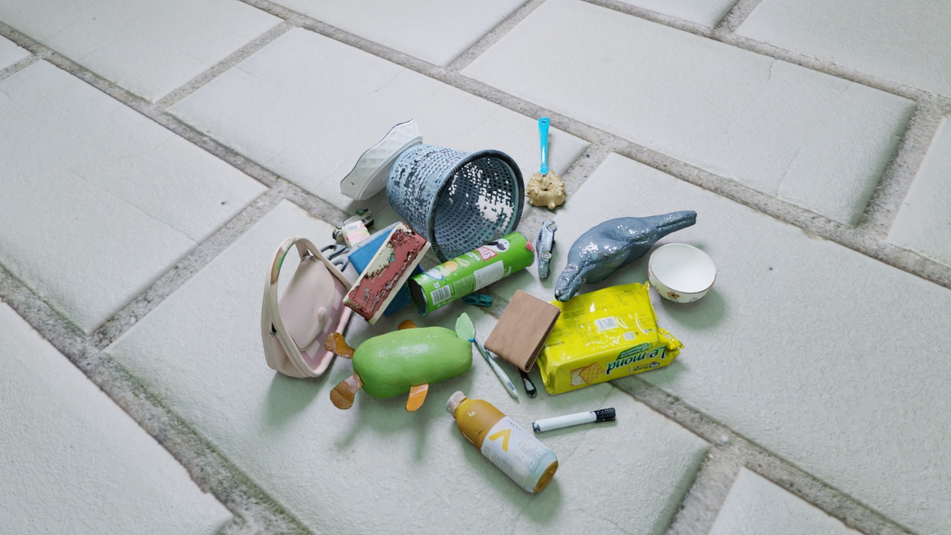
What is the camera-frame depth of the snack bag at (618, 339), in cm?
112.2
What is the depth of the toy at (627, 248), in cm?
119.7
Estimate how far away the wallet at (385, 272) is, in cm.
121.5
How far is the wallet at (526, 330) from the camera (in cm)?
110.3
